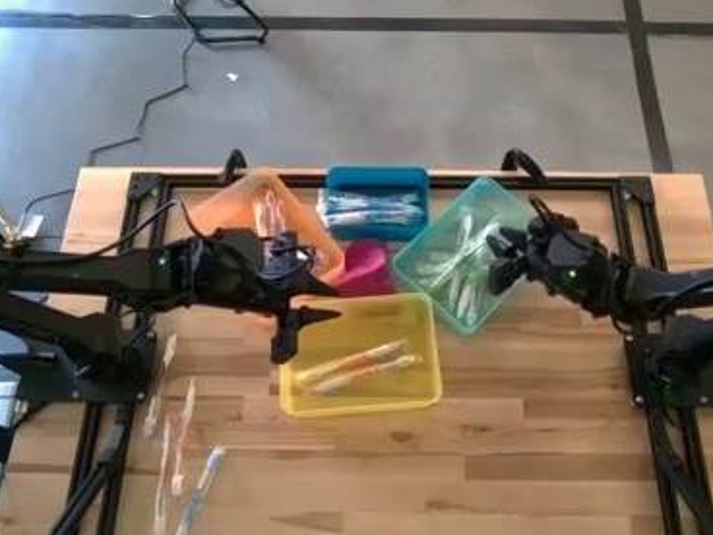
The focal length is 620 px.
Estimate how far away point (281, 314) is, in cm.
83.4
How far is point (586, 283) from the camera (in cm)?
84.7
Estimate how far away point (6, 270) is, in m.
0.682
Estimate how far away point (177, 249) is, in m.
0.780
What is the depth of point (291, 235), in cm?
86.0
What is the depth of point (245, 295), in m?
0.801
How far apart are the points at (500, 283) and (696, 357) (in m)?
0.300
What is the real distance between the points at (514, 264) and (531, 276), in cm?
5.0
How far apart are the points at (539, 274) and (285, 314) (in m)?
0.385
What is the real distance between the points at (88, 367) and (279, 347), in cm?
32.6
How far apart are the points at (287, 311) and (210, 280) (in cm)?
12.2
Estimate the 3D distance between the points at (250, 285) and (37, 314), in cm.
29.2
